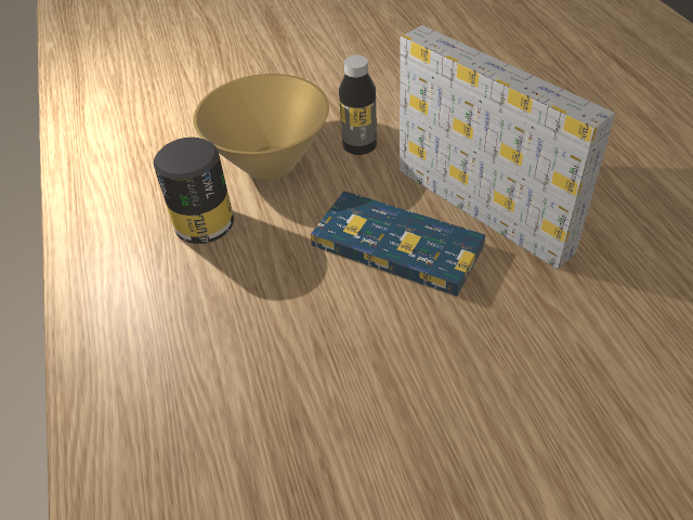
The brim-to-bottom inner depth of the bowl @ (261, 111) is 8 centimetres.
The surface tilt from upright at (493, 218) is 0°.
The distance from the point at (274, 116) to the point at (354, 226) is 23 centimetres.
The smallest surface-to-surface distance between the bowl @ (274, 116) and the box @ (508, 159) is 9 centimetres.
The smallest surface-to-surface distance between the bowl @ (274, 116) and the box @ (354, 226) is 7 centimetres.
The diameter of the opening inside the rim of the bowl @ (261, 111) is 16 centimetres.
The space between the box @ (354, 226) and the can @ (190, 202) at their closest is 11 centimetres.
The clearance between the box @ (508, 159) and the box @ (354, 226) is 3 centimetres.
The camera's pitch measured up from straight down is 43°.
